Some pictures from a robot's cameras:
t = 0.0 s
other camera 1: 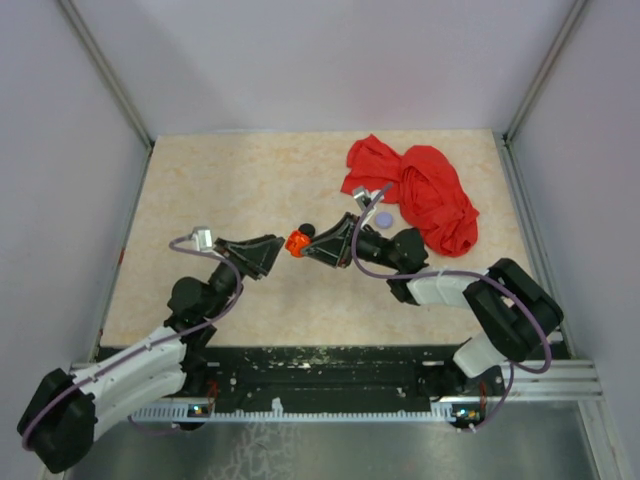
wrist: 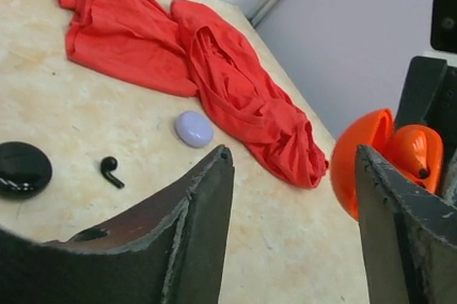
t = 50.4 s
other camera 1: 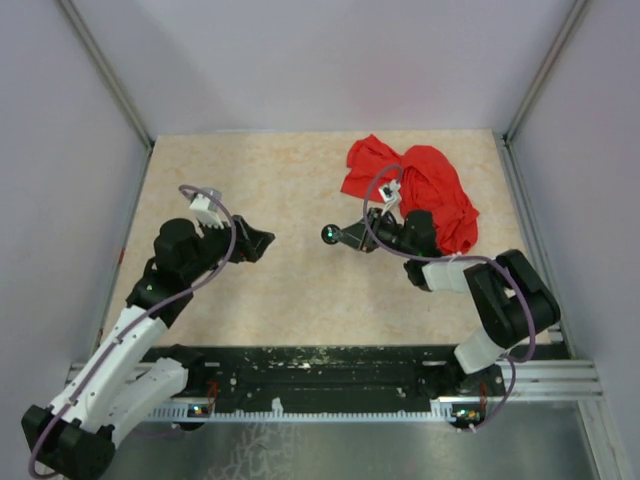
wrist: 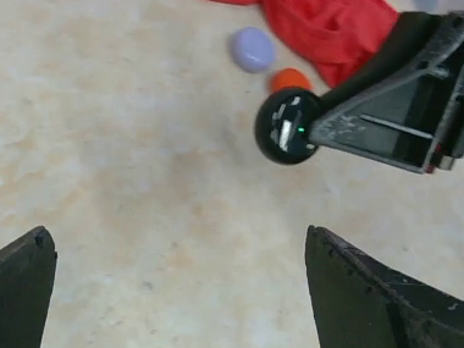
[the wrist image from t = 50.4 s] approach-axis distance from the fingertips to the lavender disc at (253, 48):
34.2 cm
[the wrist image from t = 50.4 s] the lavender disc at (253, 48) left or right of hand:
Right
